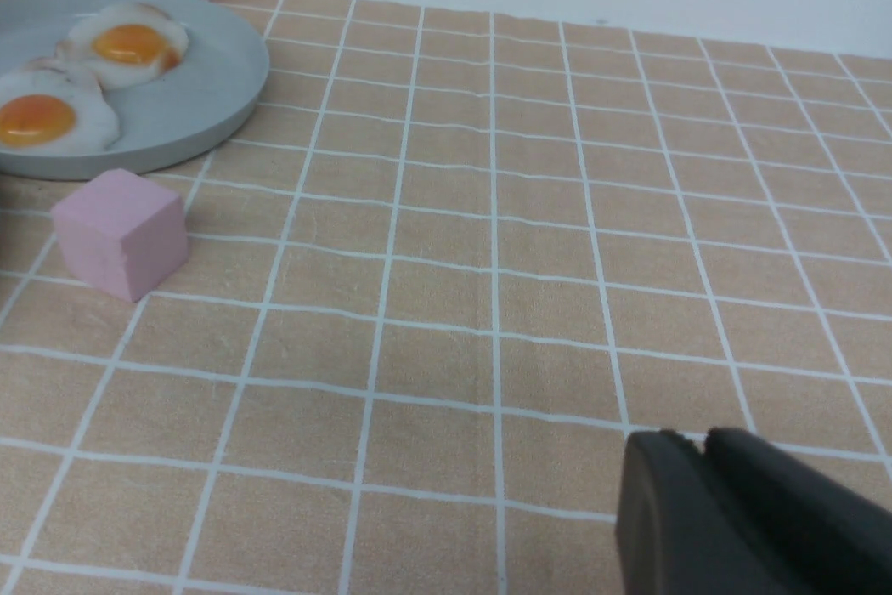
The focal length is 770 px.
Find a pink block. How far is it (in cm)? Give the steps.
Pixel: (119, 219)
Edge pixels: (70, 270), (180, 196)
Span in the image = √((180 − 70)² + (270 − 196)²) = 133 px
Real span ≈ 5.5 cm
Distance = focal length × real span ÷ span in the image = 770 × 5.5 ÷ 133 = 31.8 cm
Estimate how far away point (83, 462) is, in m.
0.256
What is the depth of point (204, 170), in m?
0.380
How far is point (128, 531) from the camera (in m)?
0.239
